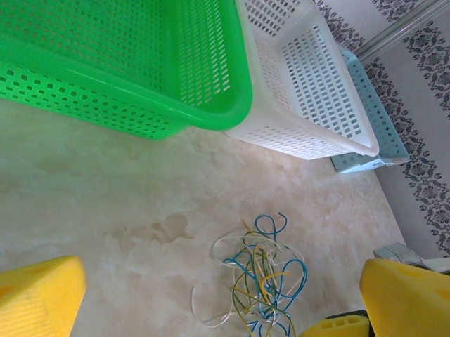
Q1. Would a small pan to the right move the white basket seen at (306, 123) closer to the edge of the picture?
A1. No

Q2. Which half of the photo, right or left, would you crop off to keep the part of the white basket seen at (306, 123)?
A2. Left

